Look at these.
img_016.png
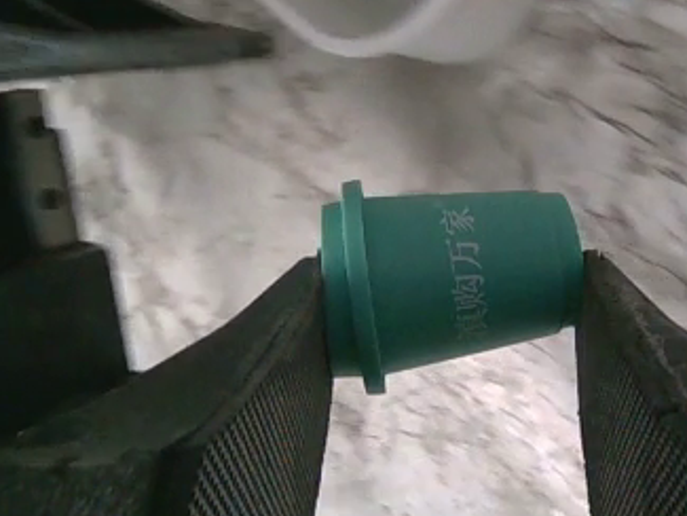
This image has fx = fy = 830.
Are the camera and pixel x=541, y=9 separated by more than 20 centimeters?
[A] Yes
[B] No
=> [A]
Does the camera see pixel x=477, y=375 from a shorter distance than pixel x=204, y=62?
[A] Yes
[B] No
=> [B]
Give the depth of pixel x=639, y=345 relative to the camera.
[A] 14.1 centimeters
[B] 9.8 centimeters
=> [B]
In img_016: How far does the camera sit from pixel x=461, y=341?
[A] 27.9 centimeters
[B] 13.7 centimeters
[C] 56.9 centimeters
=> [B]
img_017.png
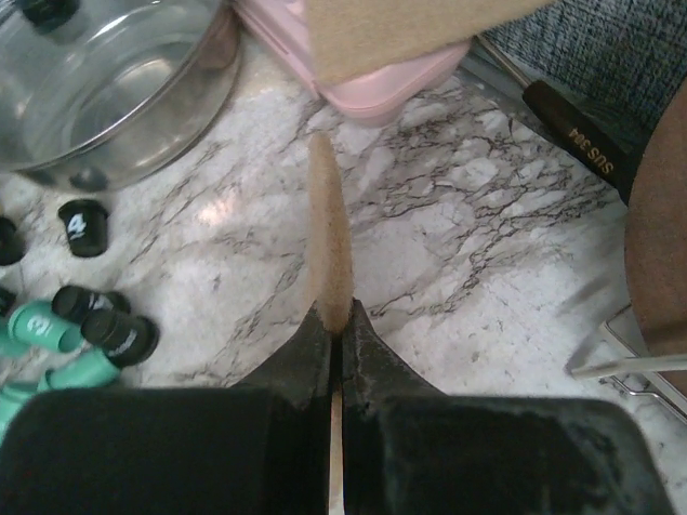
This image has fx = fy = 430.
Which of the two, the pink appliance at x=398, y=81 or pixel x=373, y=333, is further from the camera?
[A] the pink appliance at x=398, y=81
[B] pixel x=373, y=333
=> [A]
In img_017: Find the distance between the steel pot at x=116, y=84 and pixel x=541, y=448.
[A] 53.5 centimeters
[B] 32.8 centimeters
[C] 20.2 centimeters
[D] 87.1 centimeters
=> [A]
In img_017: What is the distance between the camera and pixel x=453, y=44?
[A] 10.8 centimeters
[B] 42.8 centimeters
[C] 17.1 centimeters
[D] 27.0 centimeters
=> [D]
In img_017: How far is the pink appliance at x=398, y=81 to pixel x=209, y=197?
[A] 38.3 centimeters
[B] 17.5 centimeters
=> [B]
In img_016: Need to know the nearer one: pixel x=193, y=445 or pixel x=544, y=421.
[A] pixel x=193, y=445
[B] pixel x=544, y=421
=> [A]
